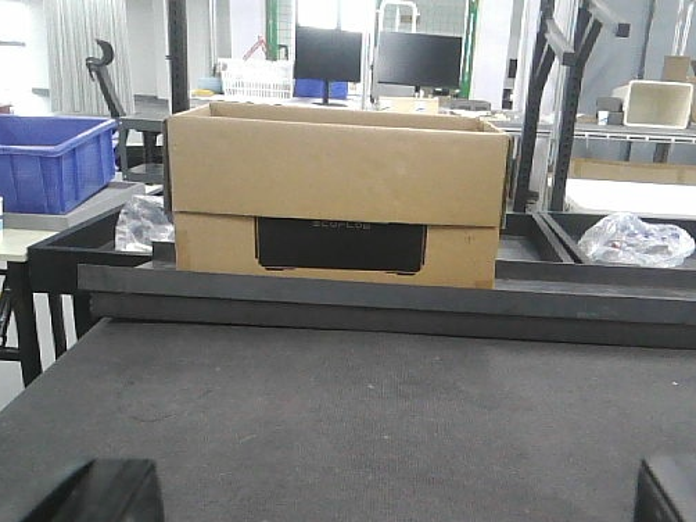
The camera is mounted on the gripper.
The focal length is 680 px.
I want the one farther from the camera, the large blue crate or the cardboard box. The large blue crate.
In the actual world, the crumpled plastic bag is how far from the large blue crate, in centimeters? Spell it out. One hundred forty-five centimetres.
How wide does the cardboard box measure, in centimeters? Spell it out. Forty-six centimetres.
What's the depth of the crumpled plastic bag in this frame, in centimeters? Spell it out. One hundred seventy-seven centimetres.
